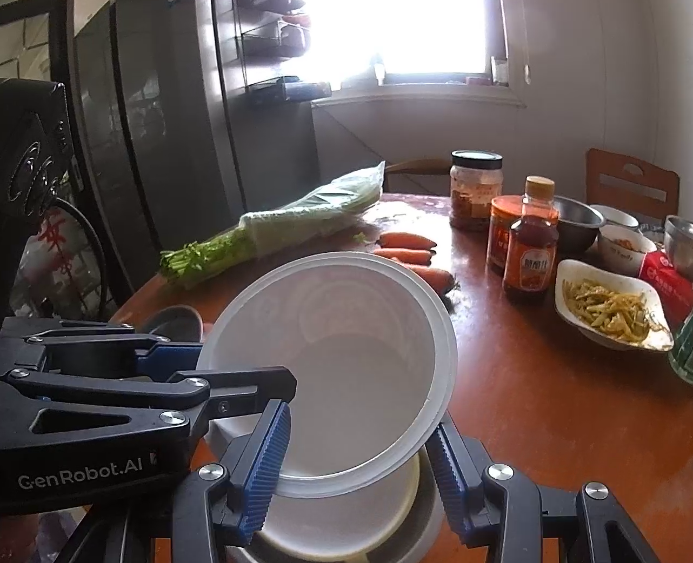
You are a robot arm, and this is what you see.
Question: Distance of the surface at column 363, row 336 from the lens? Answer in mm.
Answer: 170

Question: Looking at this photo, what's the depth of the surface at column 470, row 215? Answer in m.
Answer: 0.566

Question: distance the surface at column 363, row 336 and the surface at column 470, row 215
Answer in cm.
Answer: 47.4

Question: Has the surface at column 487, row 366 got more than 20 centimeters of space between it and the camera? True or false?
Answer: True.

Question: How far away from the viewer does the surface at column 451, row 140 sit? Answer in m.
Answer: 1.278

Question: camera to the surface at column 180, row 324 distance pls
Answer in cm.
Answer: 33.4

